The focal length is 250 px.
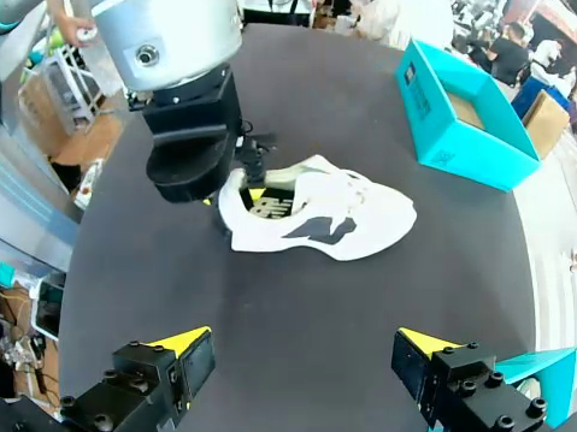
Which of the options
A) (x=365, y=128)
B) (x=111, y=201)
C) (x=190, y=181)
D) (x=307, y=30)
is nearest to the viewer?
(x=190, y=181)

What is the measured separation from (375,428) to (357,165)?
44.9cm

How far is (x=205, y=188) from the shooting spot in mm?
184

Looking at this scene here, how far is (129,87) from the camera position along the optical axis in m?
0.134

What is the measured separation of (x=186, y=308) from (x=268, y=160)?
278mm

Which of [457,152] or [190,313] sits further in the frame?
[457,152]

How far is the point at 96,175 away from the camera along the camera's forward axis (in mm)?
840

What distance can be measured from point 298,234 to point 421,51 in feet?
1.823

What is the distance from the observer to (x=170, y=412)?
2.34 inches

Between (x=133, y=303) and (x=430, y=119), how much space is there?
2.048ft

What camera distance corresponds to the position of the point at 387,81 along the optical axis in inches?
23.75

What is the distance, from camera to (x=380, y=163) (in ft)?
1.509

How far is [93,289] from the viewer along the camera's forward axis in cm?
31.7

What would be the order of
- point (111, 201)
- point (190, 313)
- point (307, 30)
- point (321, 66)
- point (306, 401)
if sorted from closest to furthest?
1. point (306, 401)
2. point (190, 313)
3. point (111, 201)
4. point (321, 66)
5. point (307, 30)

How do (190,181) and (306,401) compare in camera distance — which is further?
(306,401)

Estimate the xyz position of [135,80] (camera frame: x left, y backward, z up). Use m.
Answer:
(0.101, -0.127, 0.091)

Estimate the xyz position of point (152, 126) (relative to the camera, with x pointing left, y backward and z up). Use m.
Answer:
(0.115, -0.183, 0.077)

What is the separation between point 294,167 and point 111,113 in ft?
6.416

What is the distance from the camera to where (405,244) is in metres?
0.389

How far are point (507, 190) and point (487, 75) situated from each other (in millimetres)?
385

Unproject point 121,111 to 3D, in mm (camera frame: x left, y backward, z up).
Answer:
(681, -804, 441)

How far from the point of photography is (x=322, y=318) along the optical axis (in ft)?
1.087

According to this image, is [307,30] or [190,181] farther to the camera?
[307,30]
